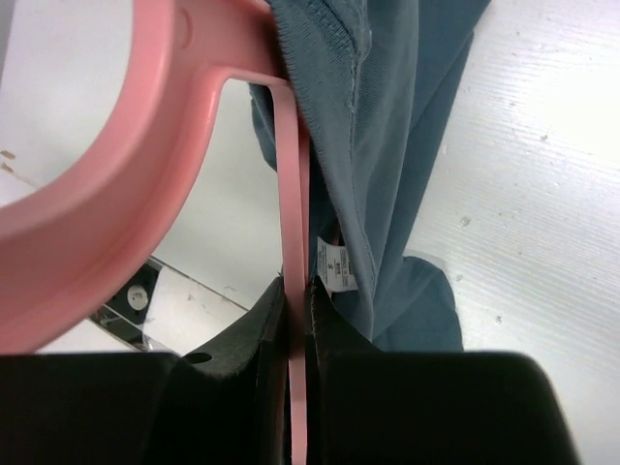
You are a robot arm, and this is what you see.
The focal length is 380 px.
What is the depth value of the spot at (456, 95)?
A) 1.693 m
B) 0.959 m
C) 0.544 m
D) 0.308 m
D
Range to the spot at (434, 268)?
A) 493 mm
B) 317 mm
B
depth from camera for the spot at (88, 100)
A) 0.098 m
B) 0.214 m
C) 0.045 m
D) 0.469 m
D
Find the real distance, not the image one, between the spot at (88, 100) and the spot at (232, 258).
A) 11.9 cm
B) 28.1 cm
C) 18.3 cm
B
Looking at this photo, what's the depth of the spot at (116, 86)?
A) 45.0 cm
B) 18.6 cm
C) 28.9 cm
A
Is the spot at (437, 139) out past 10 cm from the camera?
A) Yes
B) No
A
